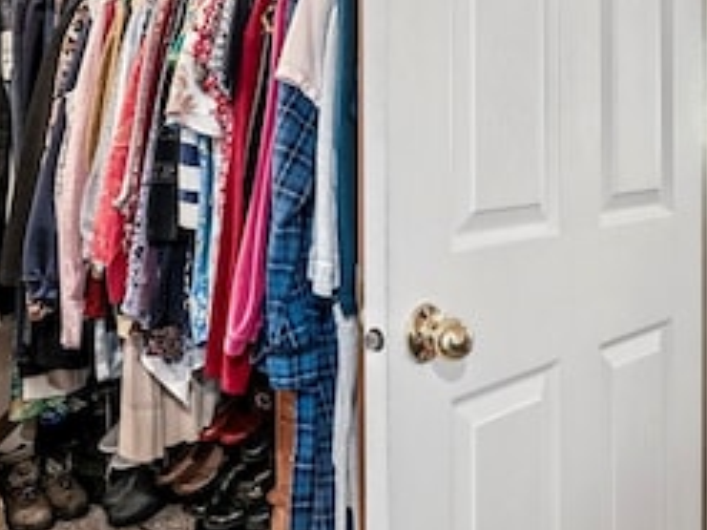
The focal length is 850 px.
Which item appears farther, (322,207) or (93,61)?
(93,61)

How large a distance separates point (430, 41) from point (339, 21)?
1.51 ft

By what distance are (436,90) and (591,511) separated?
0.70 m

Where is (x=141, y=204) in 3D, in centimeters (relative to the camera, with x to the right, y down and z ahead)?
(-46, -14, 197)

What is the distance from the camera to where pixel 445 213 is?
102cm

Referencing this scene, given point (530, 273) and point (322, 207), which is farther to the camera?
point (322, 207)

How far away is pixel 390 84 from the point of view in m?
0.94

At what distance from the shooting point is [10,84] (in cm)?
242

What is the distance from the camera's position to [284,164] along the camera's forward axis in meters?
1.55

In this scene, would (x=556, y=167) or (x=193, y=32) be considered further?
(x=193, y=32)

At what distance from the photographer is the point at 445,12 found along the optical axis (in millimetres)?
984

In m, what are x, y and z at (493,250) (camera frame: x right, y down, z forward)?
(0.18, -0.02, 1.09)

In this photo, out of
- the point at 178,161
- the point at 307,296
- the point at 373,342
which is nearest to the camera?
the point at 373,342

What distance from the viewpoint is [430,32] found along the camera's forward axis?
0.97m

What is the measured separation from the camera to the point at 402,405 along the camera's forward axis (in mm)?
1008

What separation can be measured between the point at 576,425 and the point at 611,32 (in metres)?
0.59

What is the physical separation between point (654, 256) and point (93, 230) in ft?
4.42

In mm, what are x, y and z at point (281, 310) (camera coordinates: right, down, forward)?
(-120, 73, 1575)

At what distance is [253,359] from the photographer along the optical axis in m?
1.73

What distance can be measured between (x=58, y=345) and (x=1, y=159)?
1.73 ft

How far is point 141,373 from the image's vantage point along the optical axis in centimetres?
220

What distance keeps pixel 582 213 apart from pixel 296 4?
2.23 ft

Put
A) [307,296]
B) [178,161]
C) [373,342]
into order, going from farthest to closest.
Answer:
[178,161], [307,296], [373,342]
